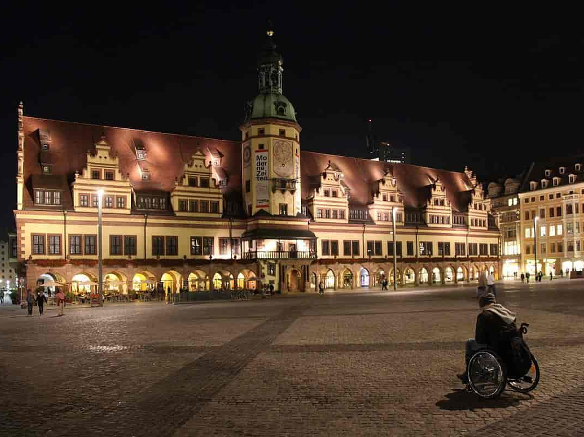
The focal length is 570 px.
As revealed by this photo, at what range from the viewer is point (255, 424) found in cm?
879

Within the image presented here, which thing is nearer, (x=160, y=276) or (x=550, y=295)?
(x=550, y=295)

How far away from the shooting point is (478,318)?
10.2 m

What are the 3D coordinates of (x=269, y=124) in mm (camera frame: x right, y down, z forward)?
(-2529, -10368, 62990)

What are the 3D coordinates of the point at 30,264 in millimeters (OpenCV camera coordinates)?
(-22572, 3942, 49036)

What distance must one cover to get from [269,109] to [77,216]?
77.8 ft

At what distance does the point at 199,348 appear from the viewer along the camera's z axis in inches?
670

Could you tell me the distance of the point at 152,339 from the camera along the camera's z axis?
768 inches

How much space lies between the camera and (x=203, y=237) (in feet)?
198

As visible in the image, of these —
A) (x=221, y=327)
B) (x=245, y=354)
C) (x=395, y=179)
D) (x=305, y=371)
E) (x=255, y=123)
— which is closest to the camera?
(x=305, y=371)

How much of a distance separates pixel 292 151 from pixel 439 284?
2778 centimetres

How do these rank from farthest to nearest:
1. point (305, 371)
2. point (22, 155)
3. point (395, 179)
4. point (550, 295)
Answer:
point (395, 179) > point (22, 155) > point (550, 295) > point (305, 371)

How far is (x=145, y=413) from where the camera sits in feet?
31.3

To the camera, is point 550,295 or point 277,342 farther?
point 550,295

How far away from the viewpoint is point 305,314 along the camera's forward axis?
2952 cm

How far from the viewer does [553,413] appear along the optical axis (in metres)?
8.98

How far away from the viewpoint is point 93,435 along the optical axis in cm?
841

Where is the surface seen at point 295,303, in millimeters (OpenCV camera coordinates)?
(225, 5967, 40015)

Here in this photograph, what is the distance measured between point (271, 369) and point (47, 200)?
4489 cm

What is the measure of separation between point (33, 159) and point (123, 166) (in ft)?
28.0

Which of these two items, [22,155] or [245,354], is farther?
[22,155]

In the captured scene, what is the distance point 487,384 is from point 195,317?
21.4 m

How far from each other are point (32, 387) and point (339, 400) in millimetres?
6430
